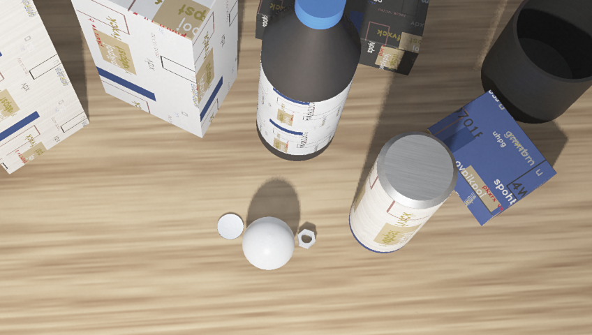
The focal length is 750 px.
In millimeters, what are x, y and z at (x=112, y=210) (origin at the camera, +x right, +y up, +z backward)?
(-145, -34, -592)

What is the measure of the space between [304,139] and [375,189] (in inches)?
3.87

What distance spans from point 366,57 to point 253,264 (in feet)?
0.671

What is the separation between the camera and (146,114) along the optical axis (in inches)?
24.49

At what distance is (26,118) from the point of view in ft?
1.783

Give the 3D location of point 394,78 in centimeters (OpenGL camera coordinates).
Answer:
(8.5, 7.7, -65.1)

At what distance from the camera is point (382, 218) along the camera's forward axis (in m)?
0.515

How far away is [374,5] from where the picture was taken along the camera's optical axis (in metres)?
0.625

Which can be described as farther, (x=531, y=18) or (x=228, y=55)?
(x=531, y=18)

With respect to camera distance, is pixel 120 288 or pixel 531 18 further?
pixel 531 18

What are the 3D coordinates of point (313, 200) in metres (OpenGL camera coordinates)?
(0.014, -0.027, -0.608)

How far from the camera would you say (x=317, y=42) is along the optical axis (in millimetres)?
465

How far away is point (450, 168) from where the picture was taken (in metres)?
0.482

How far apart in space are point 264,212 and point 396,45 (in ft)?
0.570

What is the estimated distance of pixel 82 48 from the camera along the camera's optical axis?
25.10 inches

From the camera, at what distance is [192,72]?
508 millimetres

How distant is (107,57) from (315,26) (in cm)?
18.3

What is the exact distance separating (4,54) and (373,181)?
247 millimetres

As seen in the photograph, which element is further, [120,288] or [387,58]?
[387,58]

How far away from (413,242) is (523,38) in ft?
0.713

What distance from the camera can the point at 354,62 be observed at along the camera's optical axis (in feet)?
1.625
